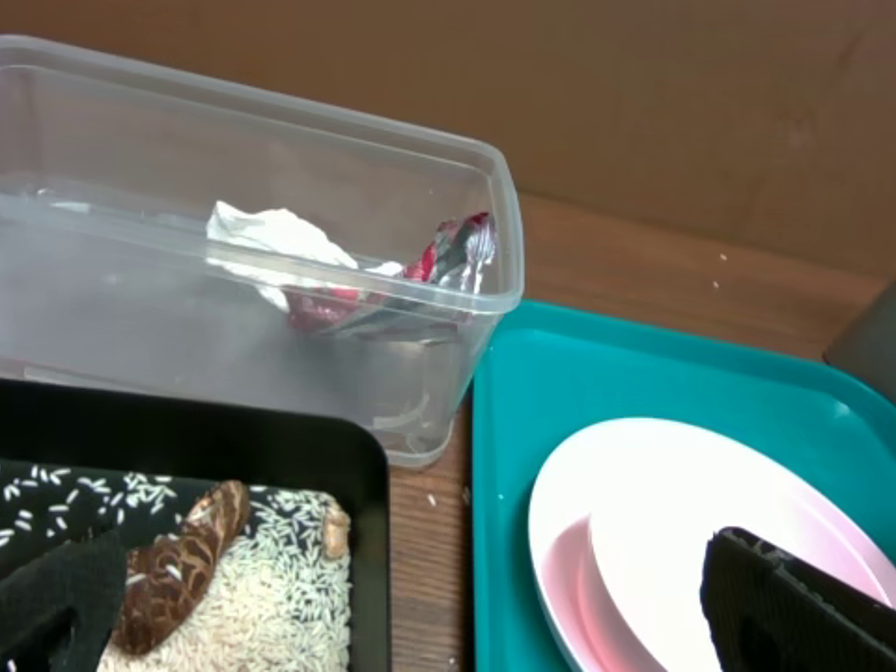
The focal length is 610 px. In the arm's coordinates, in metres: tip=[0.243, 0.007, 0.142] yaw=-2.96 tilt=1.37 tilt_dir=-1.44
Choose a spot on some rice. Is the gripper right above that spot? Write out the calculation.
Rice: pixel (267, 624)
Spot straight below the gripper: below the image
Offset right in the image ≈ -0.022 m
Offset up in the image ≈ 0.058 m
Image right, in the arm's axes = (cos(yaw), sin(yaw)) = (cos(-2.96), sin(-2.96)) = (-0.984, -0.181)
Image up, in the arm's axes = (-sin(yaw), cos(yaw)) = (0.181, -0.984)
Move = offset right · image right + offset up · image up = -0.022 · (-0.984, -0.181) + 0.058 · (0.181, -0.984) = (0.032, -0.053) m
Target = tip + move = (0.243, 0.007) + (0.032, -0.053) = (0.275, -0.046) m
Distance to move = √(0.032² + (-0.053)²) = 0.062 m
Lined up (within 0.02 m)? 0.062 ≥ 0.02, so no
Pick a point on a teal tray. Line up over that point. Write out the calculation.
Teal tray: pixel (577, 370)
Spot straight below the gripper: below the image
Offset right in the image ≈ 0.141 m
Offset up in the image ≈ 0.244 m
Image right, in the arm's axes = (cos(yaw), sin(yaw)) = (cos(-2.96), sin(-2.96)) = (-0.984, -0.181)
Image up, in the arm's axes = (-sin(yaw), cos(yaw)) = (0.181, -0.984)
Move = offset right · image right + offset up · image up = 0.141 · (-0.984, -0.181) + 0.244 · (0.181, -0.984) = (-0.095, -0.266) m
Target = tip + move = (0.243, 0.007) + (-0.095, -0.266) = (0.148, -0.259) m
Distance to move = √((-0.095)² + (-0.266)²) = 0.282 m
Already lined up (within 0.02 m)? 0.282 ≥ 0.02, so no
